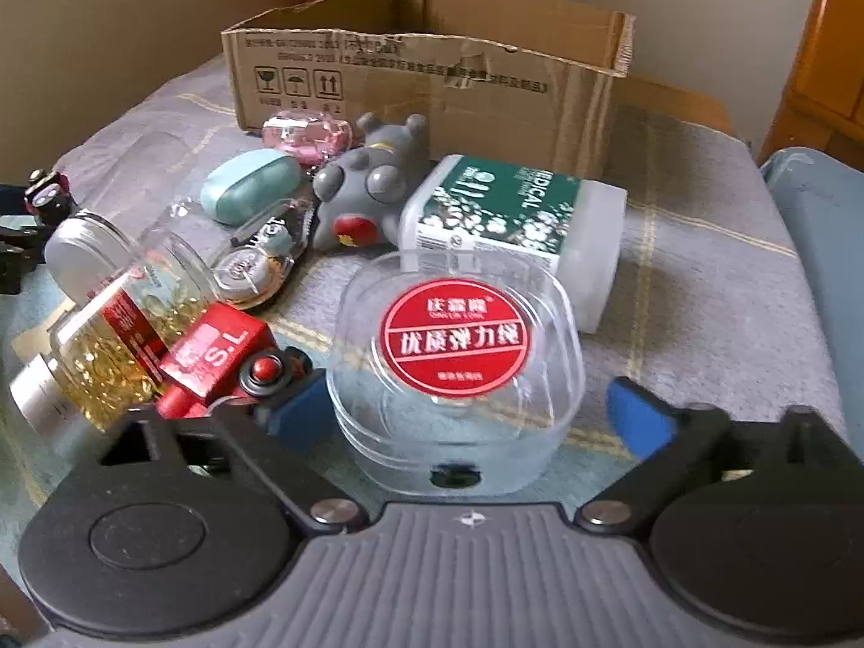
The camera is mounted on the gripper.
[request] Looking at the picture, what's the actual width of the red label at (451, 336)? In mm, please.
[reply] 43mm
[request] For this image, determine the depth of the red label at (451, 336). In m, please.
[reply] 0.133m
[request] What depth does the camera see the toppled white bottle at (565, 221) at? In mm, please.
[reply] 170mm
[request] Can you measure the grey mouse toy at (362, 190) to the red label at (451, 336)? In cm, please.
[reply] 9.1cm
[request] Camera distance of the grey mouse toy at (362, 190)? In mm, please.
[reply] 194mm
